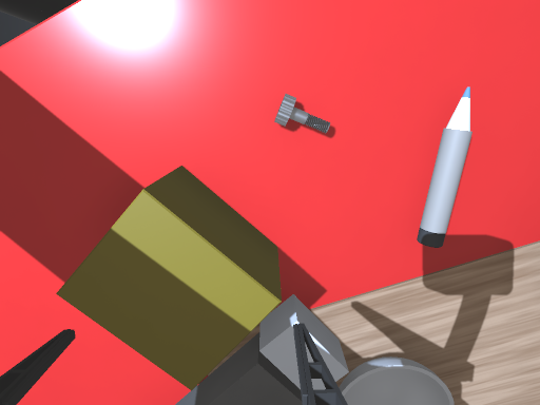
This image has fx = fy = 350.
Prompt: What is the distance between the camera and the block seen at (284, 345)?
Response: 0.239 metres

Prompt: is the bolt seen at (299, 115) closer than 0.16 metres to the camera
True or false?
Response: false

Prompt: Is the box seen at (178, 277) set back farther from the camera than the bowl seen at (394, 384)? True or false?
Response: false

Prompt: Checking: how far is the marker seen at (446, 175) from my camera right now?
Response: 0.232 metres

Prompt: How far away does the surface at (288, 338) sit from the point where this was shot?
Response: 0.237 metres

